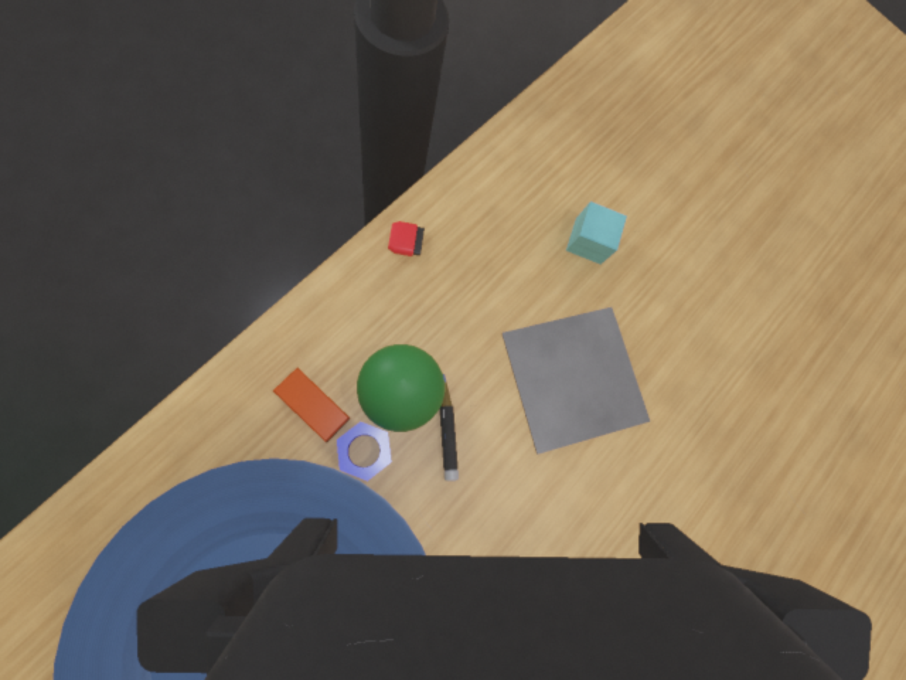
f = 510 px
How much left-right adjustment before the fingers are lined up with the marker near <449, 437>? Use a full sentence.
The side offset from the fingertips to the marker near <449, 437> works out to 0.6 in to the left.
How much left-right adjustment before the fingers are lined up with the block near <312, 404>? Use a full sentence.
The side offset from the fingertips to the block near <312, 404> works out to 4.7 in to the left.
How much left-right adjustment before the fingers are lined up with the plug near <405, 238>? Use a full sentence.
The side offset from the fingertips to the plug near <405, 238> works out to 2.1 in to the left.
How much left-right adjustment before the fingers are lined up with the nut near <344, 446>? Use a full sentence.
The side offset from the fingertips to the nut near <344, 446> works out to 3.7 in to the left.
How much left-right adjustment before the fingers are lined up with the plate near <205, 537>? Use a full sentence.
The side offset from the fingertips to the plate near <205, 537> works out to 7.5 in to the left.
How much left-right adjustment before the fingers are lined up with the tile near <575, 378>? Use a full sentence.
The side offset from the fingertips to the tile near <575, 378> works out to 3.7 in to the right.
